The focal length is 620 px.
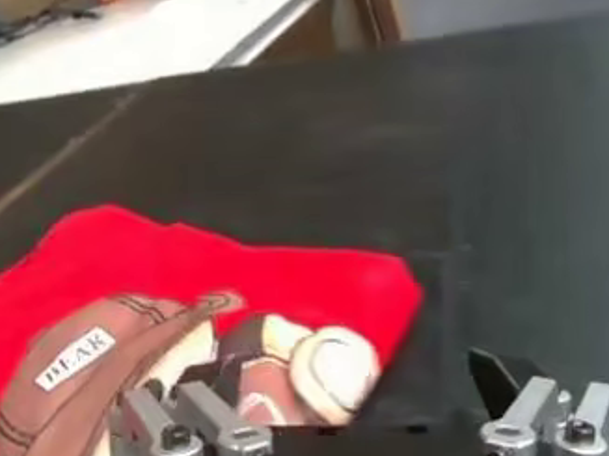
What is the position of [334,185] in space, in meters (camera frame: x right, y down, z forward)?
(0.022, -0.031, 0.449)

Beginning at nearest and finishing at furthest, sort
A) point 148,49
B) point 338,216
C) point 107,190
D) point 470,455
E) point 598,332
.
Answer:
point 470,455
point 598,332
point 338,216
point 107,190
point 148,49

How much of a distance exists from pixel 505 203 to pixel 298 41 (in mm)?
787

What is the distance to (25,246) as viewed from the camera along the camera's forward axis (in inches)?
20.38

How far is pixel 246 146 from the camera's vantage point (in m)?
0.556

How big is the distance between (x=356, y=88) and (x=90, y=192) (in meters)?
0.268

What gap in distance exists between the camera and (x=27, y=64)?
4.065 feet

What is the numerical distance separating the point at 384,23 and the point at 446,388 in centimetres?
93.9

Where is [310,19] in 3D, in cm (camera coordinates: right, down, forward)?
(1.1, -37.0, 108.3)

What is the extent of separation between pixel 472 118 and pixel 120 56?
744 millimetres

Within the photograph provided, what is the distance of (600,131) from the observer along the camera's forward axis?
0.400 meters

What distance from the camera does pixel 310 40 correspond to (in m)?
1.121

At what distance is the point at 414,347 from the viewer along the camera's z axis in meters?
0.294

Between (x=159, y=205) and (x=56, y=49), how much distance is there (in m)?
0.934

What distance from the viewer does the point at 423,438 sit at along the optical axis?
0.160m

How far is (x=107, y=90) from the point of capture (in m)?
0.864

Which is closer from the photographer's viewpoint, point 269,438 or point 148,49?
point 269,438

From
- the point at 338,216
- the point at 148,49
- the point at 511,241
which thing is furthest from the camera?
the point at 148,49

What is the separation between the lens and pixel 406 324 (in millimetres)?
300

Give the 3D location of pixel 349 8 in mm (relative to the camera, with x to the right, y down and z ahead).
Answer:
(86, -418, 1159)

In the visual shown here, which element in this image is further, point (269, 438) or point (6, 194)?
point (6, 194)

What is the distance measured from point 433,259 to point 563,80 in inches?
8.98

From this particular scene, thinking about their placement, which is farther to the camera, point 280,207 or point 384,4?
point 384,4
